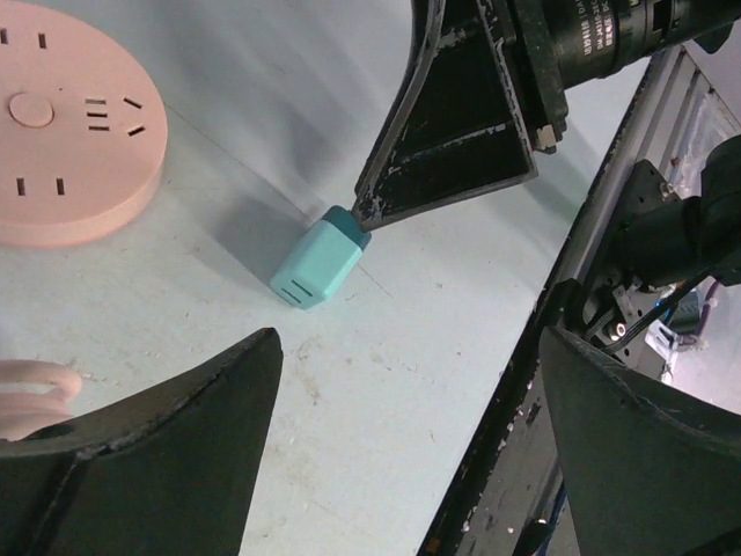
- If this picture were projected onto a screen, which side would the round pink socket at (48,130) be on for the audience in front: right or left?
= left
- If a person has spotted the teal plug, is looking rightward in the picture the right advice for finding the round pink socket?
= no
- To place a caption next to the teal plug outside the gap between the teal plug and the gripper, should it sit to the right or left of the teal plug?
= left
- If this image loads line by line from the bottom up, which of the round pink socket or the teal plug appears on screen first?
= the teal plug
